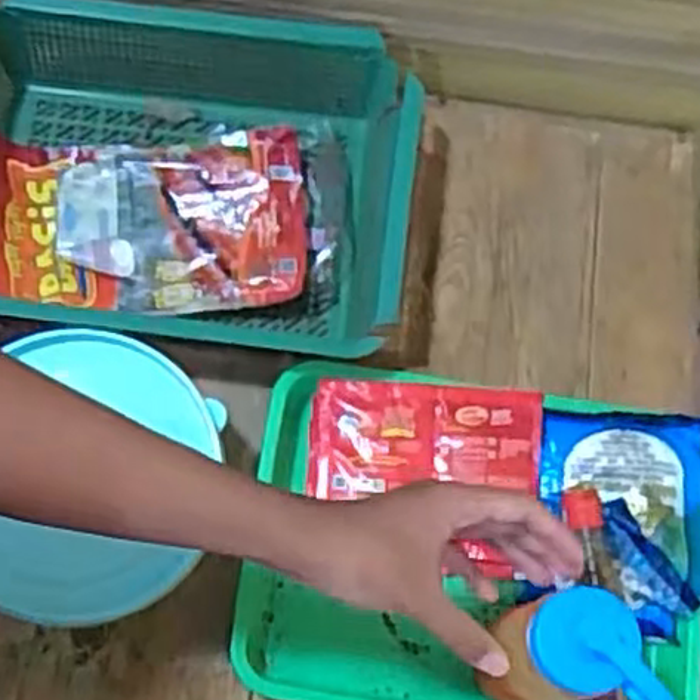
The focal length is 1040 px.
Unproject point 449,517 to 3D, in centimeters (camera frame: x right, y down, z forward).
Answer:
(5.2, 8.8, 55.0)

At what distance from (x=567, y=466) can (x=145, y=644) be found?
0.330 m

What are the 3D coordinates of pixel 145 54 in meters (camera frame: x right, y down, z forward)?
(-0.167, -0.241, 0.856)

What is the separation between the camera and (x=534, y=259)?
88.1 centimetres

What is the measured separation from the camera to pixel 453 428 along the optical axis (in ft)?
2.524

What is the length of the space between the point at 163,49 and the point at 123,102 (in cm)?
5.9

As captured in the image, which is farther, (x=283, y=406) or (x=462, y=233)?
(x=462, y=233)

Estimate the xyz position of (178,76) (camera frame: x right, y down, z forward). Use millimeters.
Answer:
(-143, -227, 872)

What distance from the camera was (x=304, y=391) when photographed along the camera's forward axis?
78.9 cm

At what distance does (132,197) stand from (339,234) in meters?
0.172

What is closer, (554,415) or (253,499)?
(253,499)

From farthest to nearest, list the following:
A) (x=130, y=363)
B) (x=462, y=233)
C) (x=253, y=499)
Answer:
(x=462, y=233)
(x=130, y=363)
(x=253, y=499)

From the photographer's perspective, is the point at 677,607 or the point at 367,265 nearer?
the point at 677,607

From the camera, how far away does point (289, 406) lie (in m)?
0.793

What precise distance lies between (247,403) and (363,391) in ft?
0.335

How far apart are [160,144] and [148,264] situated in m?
0.105

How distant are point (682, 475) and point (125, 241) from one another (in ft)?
1.494

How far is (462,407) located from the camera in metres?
0.772

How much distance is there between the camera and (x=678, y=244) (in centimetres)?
88.2

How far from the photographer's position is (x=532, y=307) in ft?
2.839

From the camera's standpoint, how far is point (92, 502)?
19.66 inches

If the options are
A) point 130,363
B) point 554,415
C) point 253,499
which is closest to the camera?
point 253,499

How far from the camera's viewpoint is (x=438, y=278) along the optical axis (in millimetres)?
860
